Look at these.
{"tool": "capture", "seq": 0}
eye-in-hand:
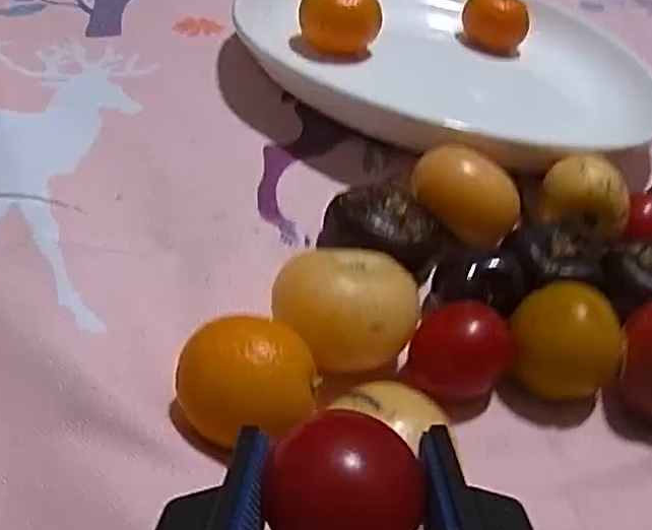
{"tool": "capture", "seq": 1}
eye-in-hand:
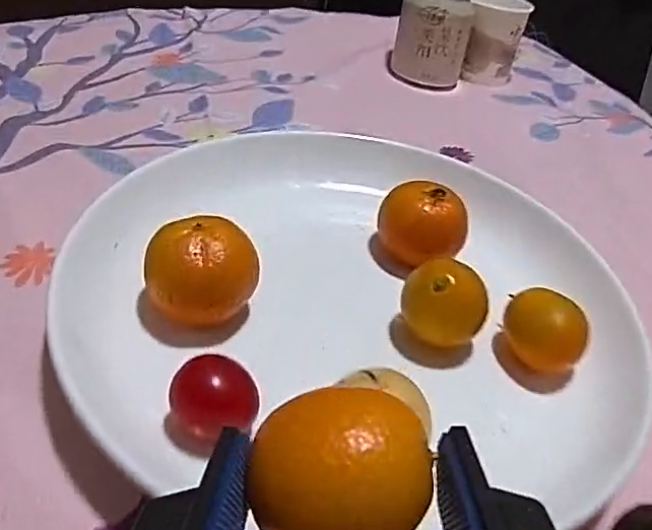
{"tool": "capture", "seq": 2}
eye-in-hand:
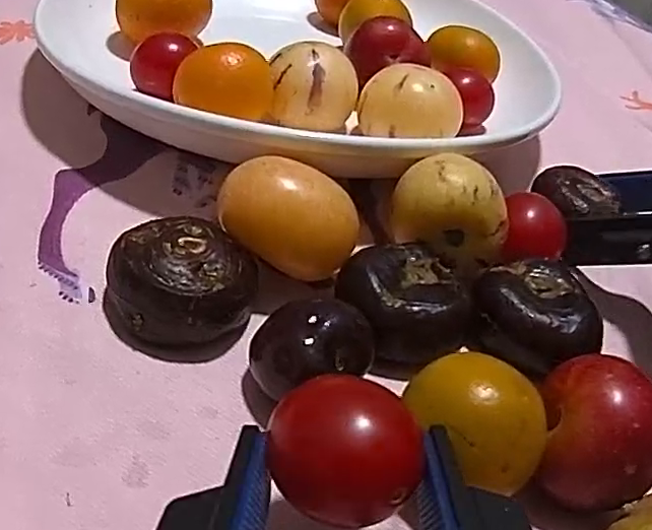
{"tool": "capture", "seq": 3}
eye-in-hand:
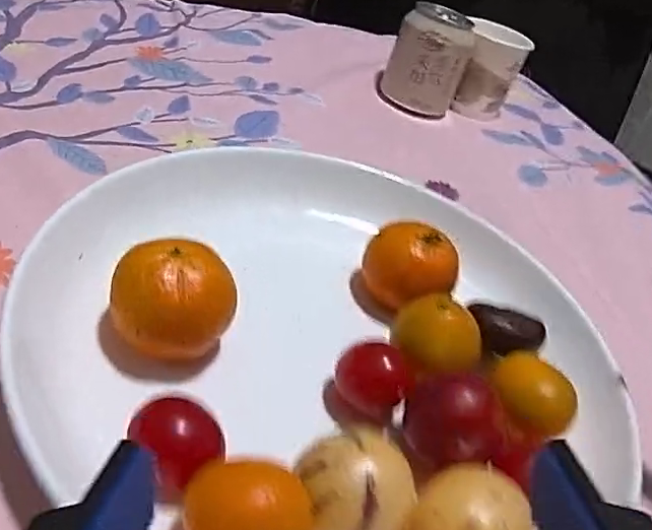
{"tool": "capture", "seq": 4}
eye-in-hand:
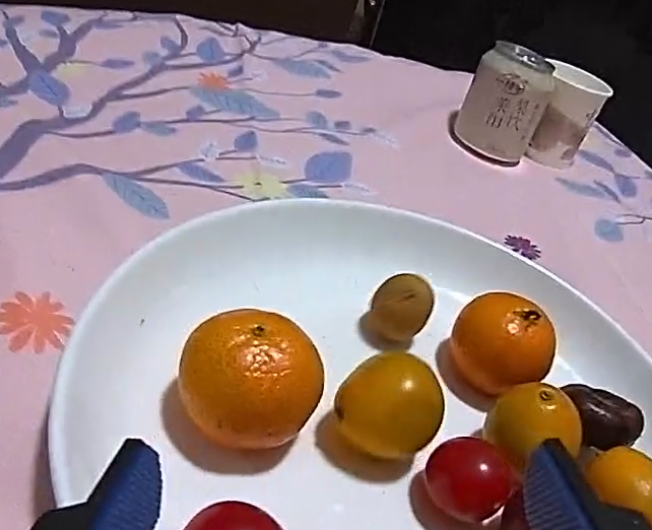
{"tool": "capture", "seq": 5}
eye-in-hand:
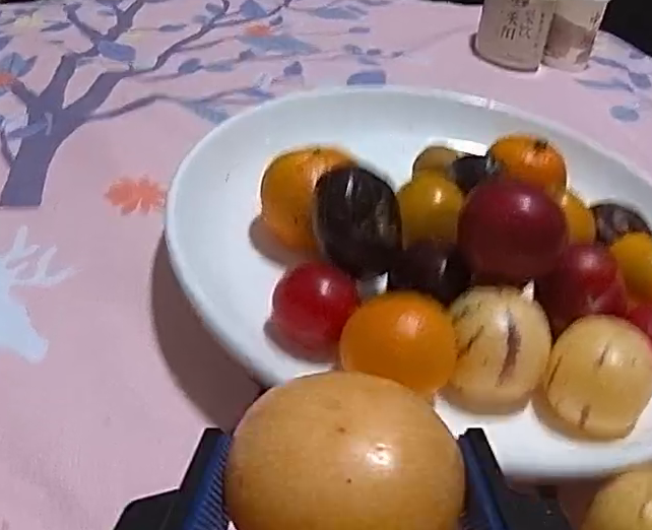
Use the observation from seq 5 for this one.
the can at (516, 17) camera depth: 513 millimeters
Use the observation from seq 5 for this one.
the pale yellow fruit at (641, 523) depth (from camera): 146 millimeters
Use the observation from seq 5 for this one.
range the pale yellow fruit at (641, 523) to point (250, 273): 172 millimeters
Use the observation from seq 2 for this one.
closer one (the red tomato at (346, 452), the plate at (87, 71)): the red tomato
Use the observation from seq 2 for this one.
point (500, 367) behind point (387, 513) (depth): 34 millimeters
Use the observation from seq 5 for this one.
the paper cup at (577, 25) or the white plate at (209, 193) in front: the white plate
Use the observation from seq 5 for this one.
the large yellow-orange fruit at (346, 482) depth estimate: 96 millimeters
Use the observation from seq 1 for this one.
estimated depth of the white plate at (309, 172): 349 millimeters
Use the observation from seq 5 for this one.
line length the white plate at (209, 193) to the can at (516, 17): 381 millimeters
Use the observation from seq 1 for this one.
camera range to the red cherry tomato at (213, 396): 202 millimeters
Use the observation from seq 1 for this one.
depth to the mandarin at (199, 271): 238 millimeters
